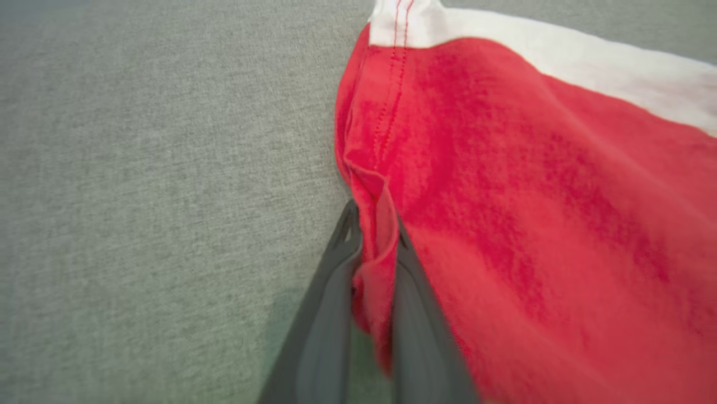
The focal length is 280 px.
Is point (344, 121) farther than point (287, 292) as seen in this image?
Yes

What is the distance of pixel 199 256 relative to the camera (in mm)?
91

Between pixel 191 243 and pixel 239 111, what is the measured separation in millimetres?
57

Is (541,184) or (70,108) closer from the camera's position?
(541,184)

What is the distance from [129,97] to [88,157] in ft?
0.10

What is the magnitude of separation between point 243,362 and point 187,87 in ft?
0.37

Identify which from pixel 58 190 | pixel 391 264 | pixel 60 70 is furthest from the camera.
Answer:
pixel 60 70

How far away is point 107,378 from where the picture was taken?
0.248ft

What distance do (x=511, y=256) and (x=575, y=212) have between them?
28mm

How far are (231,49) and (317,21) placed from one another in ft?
0.16

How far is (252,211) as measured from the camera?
9.8 cm

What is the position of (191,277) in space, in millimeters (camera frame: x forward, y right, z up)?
(88, -54, -27)

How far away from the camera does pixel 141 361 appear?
3.08 inches

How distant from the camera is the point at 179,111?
0.375 feet

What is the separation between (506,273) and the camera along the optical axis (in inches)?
3.34

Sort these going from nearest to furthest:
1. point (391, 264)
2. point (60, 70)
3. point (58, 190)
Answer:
point (391, 264)
point (58, 190)
point (60, 70)

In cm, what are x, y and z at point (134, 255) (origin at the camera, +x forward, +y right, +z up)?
(9.0, -7.4, -2.0)

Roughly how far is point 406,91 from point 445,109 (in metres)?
0.02

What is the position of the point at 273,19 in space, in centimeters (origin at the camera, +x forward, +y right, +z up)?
(14.7, -4.5, 9.5)

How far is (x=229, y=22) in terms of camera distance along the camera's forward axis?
0.14 m

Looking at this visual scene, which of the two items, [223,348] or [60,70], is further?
[60,70]

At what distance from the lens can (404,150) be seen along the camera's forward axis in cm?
10.2

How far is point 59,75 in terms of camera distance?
12.1 cm
